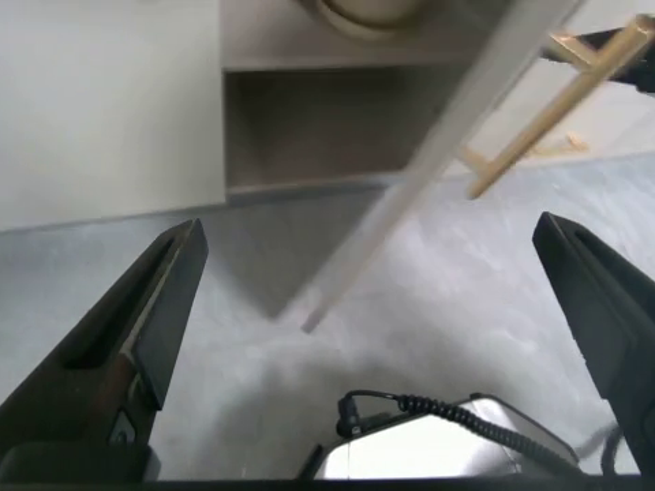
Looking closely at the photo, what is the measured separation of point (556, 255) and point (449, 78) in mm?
697

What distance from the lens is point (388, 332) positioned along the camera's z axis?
844 mm

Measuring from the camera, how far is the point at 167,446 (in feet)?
2.304

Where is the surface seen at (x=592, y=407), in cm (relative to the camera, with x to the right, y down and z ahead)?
(53.4, 32.5, 87.0)

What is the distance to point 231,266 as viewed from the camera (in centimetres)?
82.0

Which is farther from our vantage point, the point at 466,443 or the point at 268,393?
the point at 268,393

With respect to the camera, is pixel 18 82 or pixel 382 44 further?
pixel 382 44

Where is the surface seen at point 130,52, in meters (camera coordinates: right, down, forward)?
(-0.181, -0.178, 0.413)

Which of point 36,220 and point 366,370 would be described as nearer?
point 36,220

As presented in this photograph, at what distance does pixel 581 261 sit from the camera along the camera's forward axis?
0.340ft

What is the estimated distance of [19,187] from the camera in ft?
1.828

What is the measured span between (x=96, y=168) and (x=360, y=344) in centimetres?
51.9

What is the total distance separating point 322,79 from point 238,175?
27.2cm

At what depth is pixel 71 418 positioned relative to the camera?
0.236 feet

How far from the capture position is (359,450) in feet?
1.733

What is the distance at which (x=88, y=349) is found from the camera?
0.085 m

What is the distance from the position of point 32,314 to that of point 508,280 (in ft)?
2.921

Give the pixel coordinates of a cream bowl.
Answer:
(363,11)
